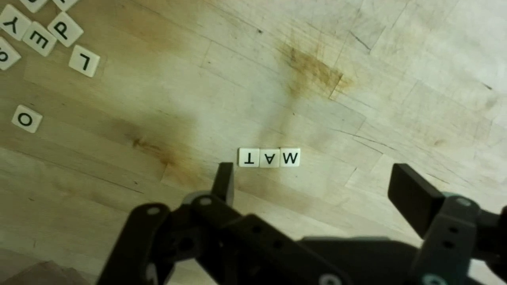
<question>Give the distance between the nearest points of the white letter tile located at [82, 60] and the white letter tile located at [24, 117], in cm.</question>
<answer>5 cm</answer>
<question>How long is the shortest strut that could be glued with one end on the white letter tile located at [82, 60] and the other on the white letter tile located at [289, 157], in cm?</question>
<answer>17 cm</answer>
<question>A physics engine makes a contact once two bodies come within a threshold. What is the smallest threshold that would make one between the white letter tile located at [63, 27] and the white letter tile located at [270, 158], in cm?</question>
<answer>17 cm</answer>
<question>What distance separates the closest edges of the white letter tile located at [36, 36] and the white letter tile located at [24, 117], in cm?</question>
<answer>5 cm</answer>
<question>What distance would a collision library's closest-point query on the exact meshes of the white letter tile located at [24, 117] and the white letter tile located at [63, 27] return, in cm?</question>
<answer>6 cm</answer>
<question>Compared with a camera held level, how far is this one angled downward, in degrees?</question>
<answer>67 degrees</answer>
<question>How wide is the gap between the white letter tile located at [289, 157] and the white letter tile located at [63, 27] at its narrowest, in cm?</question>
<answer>18 cm</answer>
